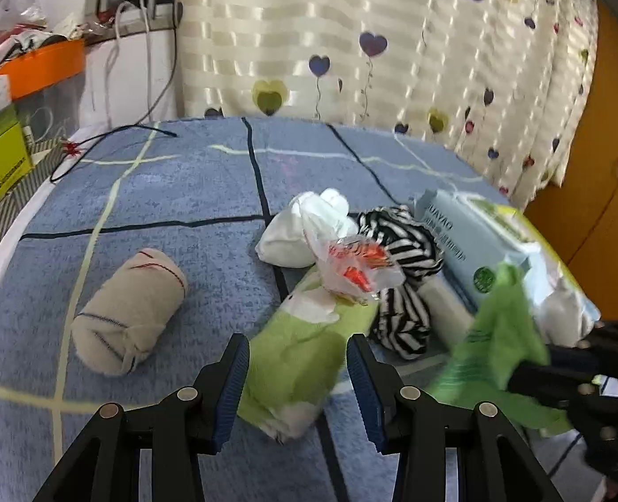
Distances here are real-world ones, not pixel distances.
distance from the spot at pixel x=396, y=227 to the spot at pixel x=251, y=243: 0.124 meters.
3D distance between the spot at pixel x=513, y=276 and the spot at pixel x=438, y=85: 0.701 meters.
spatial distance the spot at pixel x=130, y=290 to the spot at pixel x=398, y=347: 0.165 meters.
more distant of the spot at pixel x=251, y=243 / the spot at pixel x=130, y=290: The spot at pixel x=251, y=243.
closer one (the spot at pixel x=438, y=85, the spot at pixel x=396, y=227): The spot at pixel x=396, y=227.
